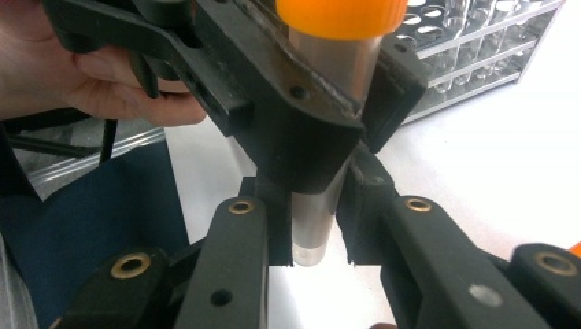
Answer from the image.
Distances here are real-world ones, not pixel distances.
How far off is the spot at x=503, y=77 from the spot at x=200, y=87? Answer: Approx. 286 mm.
Pick the farther one: the spot at x=40, y=217 or the spot at x=159, y=119. Answer: The spot at x=40, y=217.
What distance separates the spot at x=40, y=217 from the spot at x=85, y=133? Answer: Approx. 1206 mm.
